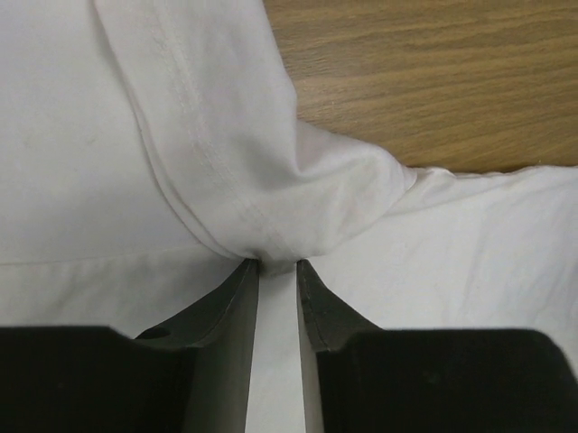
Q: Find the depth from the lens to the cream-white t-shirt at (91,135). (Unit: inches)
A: 4.5 inches
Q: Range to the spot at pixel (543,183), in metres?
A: 0.211 metres
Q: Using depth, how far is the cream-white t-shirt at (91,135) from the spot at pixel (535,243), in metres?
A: 0.263 metres
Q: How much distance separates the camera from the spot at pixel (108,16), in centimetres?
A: 10.5 centimetres
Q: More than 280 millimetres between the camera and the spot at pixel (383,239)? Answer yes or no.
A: no
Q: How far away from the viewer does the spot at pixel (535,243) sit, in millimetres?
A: 235 millimetres
